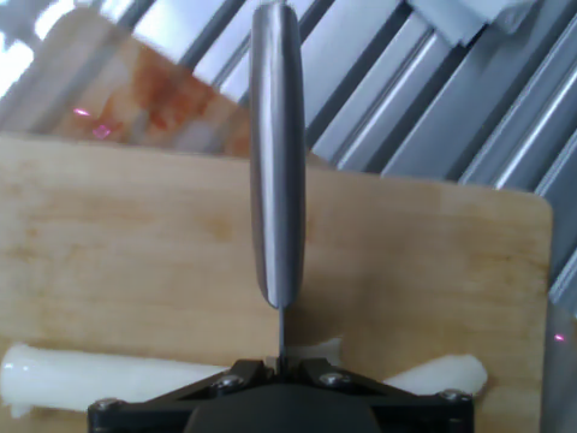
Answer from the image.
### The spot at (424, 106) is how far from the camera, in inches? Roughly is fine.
12 in

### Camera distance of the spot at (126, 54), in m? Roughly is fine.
0.30 m

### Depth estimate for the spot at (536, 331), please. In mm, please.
287 mm

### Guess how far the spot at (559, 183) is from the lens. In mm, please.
312 mm

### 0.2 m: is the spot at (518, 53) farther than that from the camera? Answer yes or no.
yes

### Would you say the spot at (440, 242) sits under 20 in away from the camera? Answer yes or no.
yes

